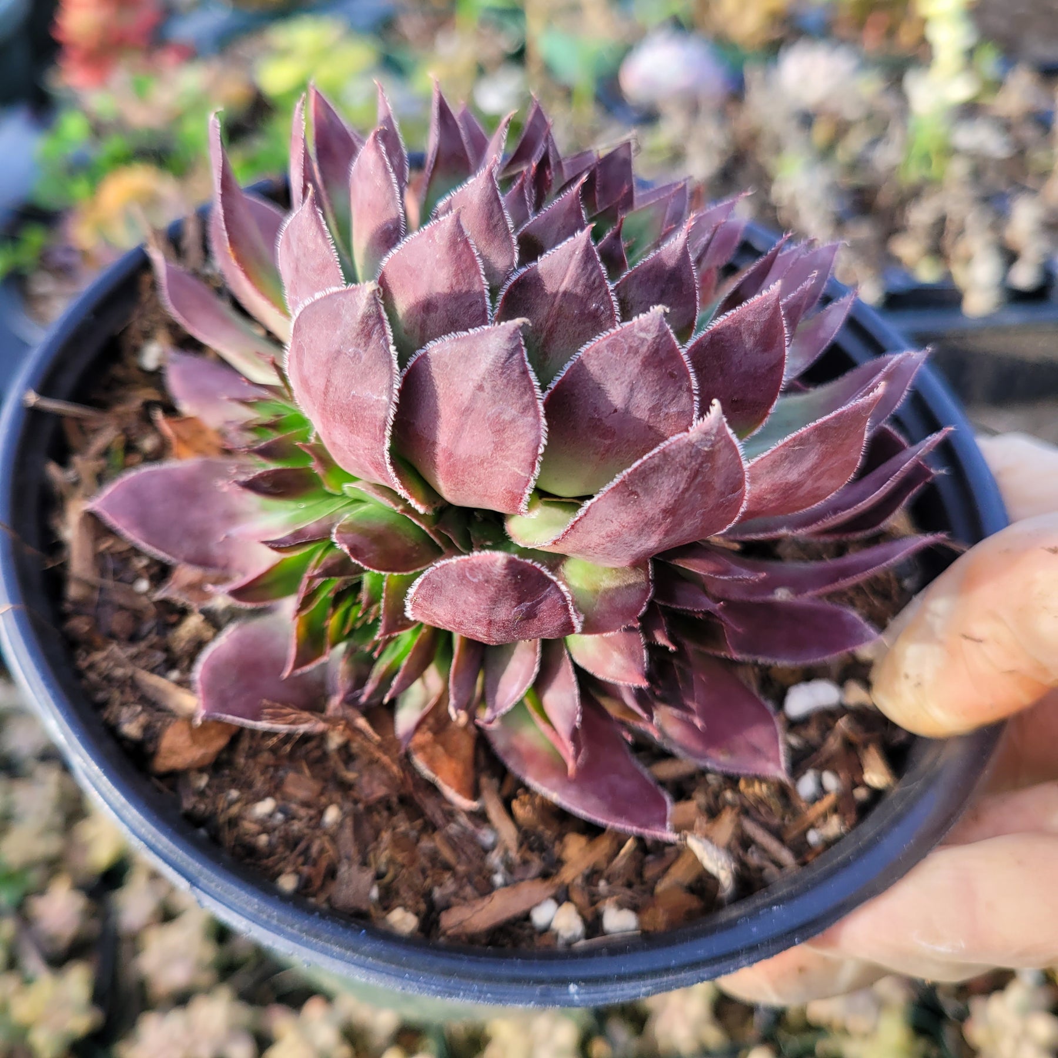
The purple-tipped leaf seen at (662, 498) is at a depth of 145 millimeters.
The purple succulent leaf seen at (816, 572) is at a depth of 184 millimeters.
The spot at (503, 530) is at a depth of 171 millimeters.
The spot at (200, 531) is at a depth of 189 millimeters.
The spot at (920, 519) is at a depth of 218 millimeters.
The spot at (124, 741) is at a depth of 193 millimeters.
